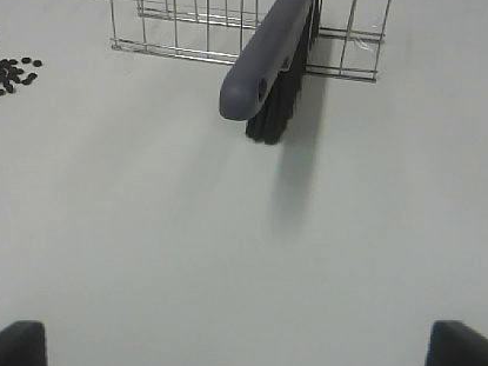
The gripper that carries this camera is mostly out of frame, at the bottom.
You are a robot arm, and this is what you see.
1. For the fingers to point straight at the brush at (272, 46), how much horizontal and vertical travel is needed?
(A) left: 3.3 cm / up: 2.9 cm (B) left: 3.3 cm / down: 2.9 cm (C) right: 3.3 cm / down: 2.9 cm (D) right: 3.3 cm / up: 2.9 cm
(D) right: 3.3 cm / up: 2.9 cm
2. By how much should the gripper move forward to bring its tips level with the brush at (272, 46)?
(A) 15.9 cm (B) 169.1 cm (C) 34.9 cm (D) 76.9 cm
(C) 34.9 cm
